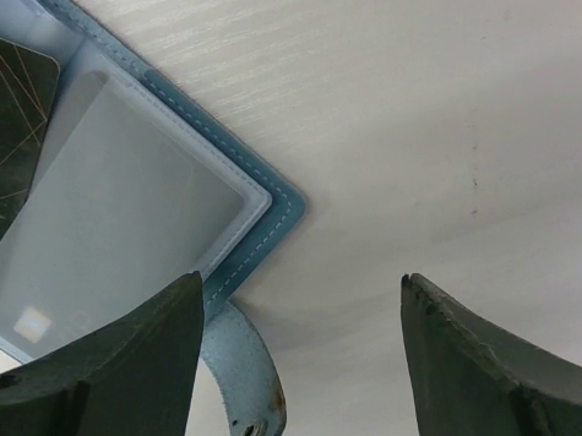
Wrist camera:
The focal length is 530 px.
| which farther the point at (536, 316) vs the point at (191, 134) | The point at (536, 316). |
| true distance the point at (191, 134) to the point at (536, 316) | 12.0 centimeters. |
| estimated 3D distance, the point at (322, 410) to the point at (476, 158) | 9.8 centimeters. |
